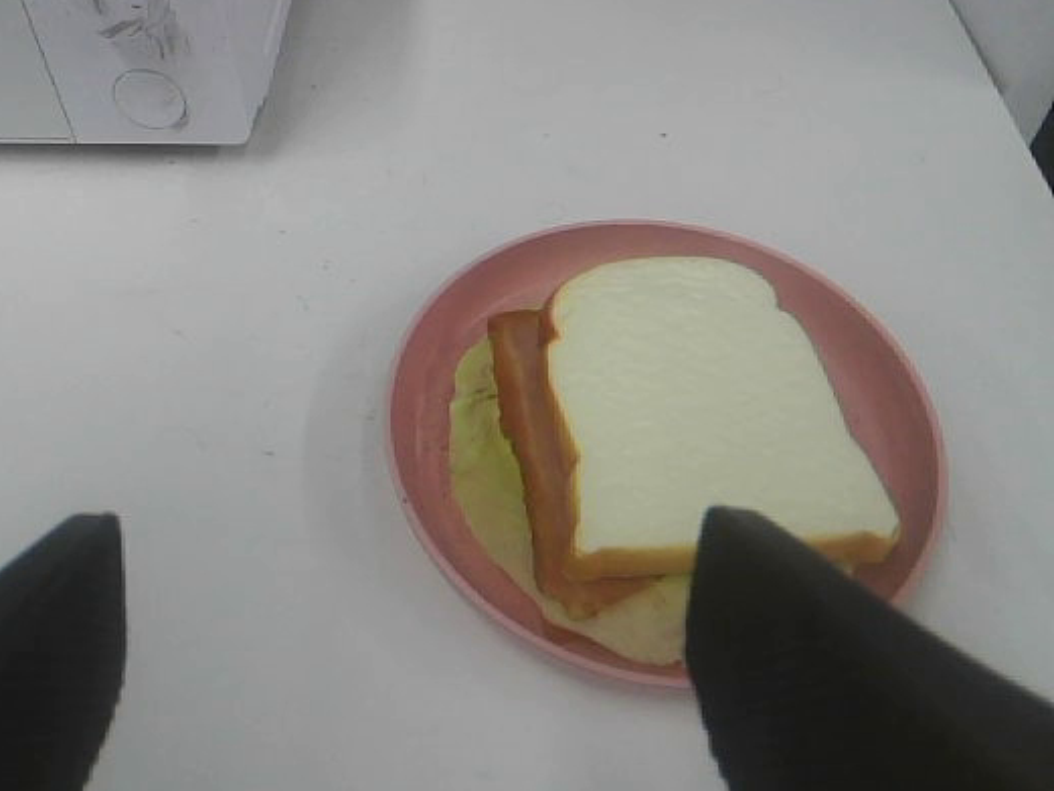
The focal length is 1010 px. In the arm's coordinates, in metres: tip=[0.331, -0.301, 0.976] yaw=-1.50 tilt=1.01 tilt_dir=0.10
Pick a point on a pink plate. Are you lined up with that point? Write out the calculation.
Pink plate: pixel (437, 383)
Spot straight below the gripper: below the image
Error right in the image ~ 0.007 m
Error up in the image ~ 0.188 m
Image right, in the arm's axes = (cos(yaw), sin(yaw)) = (cos(-1.50), sin(-1.50)) = (0.071, -0.997)
Image up, in the arm's axes = (-sin(yaw), cos(yaw)) = (0.997, 0.071)
Move = error right * image right + error up * image up = 0.007 * (0.071, -0.997) + 0.188 * (0.997, 0.071) = (0.188, 0.006) m
New position = tip + move = (0.331, -0.301) + (0.188, 0.006) = (0.519, -0.295) m
Distance to move = sqrt(0.188**2 + 0.006**2) = 0.188 m
Lined up (within 0.02 m)? 0.188 >= 0.02, so no
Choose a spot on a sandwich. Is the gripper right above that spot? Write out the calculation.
Sandwich: pixel (711, 401)
Spot straight below the gripper: below the image
Error right in the image ~ 0.106 m
Error up in the image ~ 0.150 m
Image right, in the arm's axes = (cos(yaw), sin(yaw)) = (cos(-1.50), sin(-1.50)) = (0.071, -0.997)
Image up, in the arm's axes = (-sin(yaw), cos(yaw)) = (0.997, 0.071)
Move = error right * image right + error up * image up = 0.106 * (0.071, -0.997) + 0.150 * (0.997, 0.071) = (0.157, -0.095) m
New position = tip + move = (0.331, -0.301) + (0.157, -0.095) = (0.488, -0.396) m
Distance to move = sqrt(0.157**2 + (-0.095)**2) = 0.184 m
Lined up (within 0.02 m)? 0.184 >= 0.02, so no
